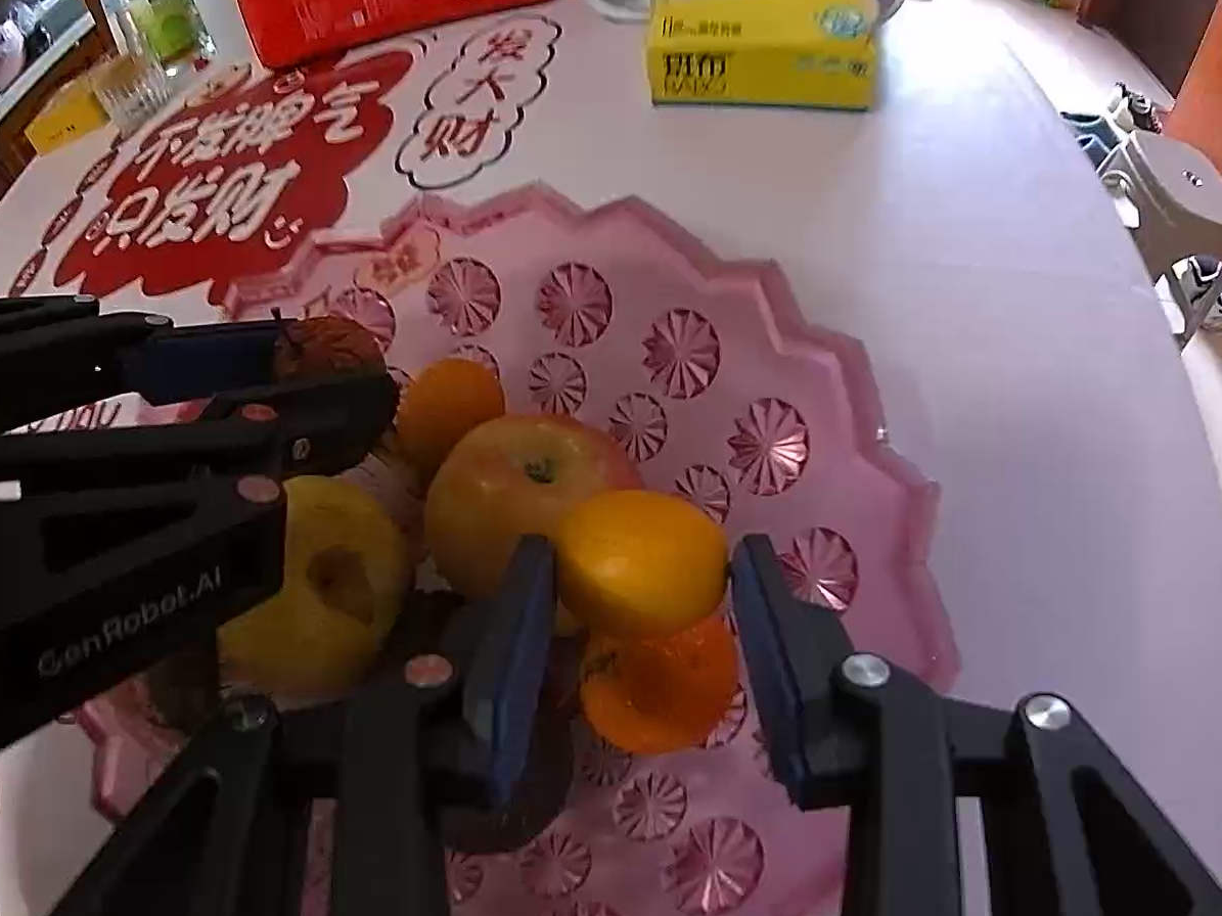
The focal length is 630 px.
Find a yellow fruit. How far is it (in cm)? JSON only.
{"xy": [638, 559], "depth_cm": 11.3}
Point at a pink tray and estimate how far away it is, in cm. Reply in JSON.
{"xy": [678, 882], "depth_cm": 12.2}
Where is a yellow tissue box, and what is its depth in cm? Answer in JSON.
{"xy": [757, 14], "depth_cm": 30.6}
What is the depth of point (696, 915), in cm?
11.1
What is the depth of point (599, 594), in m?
0.11
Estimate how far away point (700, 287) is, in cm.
19.7
